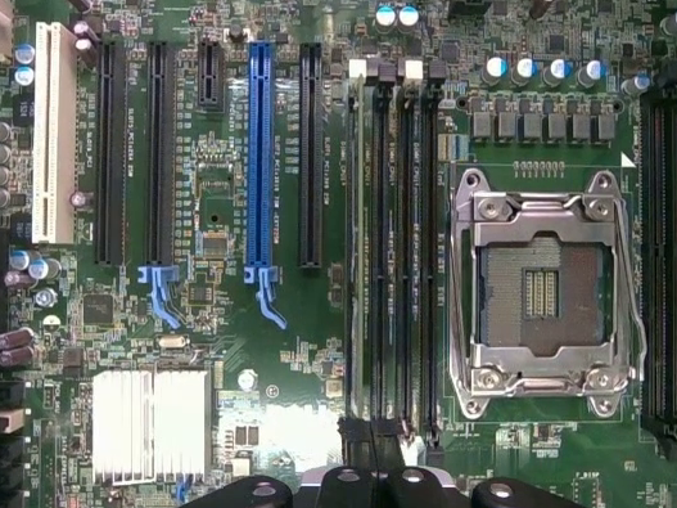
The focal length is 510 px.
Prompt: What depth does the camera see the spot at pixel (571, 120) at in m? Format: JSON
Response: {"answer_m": 0.213}

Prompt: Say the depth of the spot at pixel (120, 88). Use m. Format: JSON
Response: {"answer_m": 0.212}

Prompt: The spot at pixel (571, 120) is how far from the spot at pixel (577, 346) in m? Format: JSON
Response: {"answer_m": 0.096}

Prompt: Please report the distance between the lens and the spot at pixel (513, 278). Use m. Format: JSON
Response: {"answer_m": 0.212}

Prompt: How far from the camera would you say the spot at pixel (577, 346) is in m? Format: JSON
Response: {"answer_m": 0.211}

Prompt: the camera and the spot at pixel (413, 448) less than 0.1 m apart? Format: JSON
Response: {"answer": false}

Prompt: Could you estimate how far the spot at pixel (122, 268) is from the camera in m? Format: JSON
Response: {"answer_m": 0.213}

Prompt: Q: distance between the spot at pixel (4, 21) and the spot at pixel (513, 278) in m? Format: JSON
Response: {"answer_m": 0.235}

